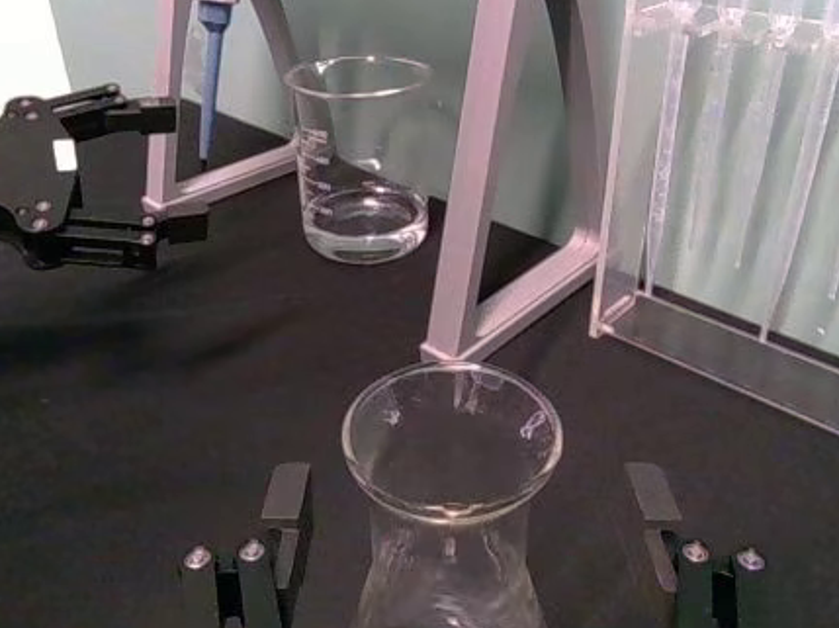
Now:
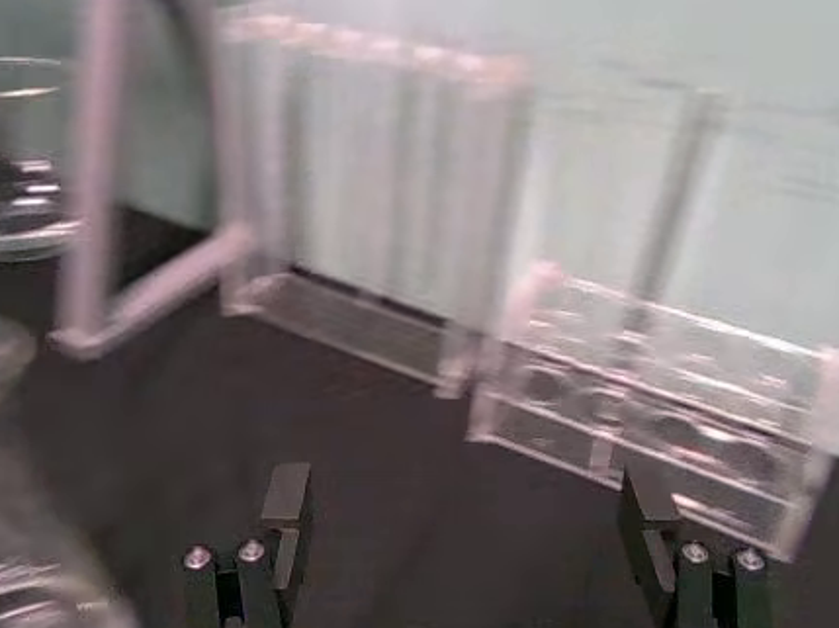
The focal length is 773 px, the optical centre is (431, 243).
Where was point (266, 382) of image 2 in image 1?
[648, 420]
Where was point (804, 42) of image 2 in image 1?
out of view
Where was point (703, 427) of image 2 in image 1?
out of view
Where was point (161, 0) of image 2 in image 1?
out of view
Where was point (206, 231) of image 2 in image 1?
[544, 240]
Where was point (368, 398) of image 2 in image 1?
[773, 452]
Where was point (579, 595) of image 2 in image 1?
out of view
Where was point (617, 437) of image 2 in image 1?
out of view
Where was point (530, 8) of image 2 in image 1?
out of view
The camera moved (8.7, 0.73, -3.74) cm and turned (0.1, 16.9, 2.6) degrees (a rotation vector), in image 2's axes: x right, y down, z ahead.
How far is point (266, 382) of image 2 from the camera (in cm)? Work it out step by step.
Same point in image 1: (648, 420)
Lens distortion: small
Without the rotation = (648, 420) rotated by (-0.1, -16.9, -2.6) degrees = (422, 410)
Shift in x = 422 - 266 = 156 px
Pixels from centre = 422 - 431 = -9 px
Depth = (focal length * move right - pixels from centre * move ahead) / shift = (773 * 8.7 - (-9) * (-3.74)) / 156 = (6725.1 - 33.66) / 156 = 6691.44 / 156 = 42.9 cm
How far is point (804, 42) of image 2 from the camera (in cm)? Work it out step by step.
Same point in image 1: out of view, so can't triangulate
Depth by eye: about 34.5 cm
